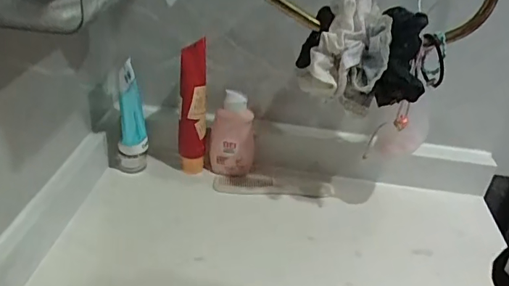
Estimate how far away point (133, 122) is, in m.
0.545
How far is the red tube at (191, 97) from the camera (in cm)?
56.5
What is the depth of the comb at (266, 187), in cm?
58.4
